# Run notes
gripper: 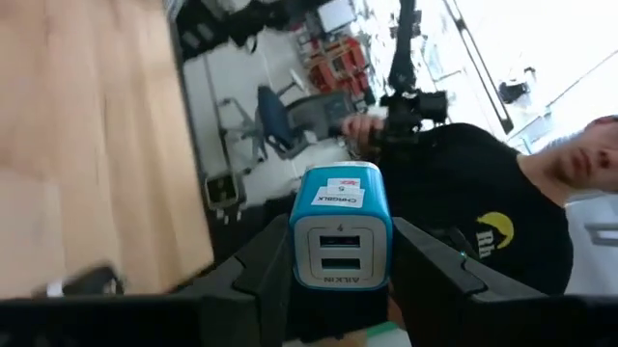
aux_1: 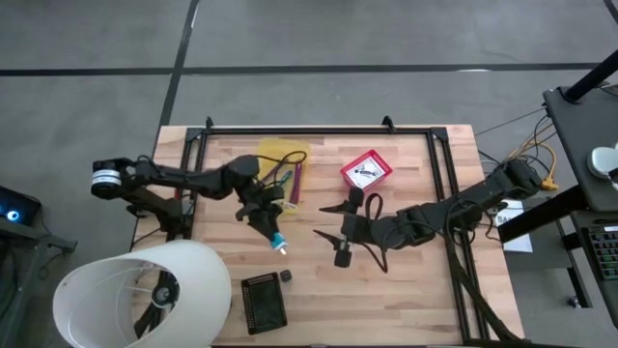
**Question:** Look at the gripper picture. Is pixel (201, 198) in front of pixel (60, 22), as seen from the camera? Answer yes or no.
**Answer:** no

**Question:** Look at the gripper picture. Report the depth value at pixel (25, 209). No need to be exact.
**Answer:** approximately 25 cm

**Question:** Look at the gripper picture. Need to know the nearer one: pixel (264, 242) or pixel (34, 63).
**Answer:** pixel (264, 242)

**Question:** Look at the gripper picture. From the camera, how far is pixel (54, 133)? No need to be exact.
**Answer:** approximately 29 cm

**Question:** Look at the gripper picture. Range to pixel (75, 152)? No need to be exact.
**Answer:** approximately 31 cm

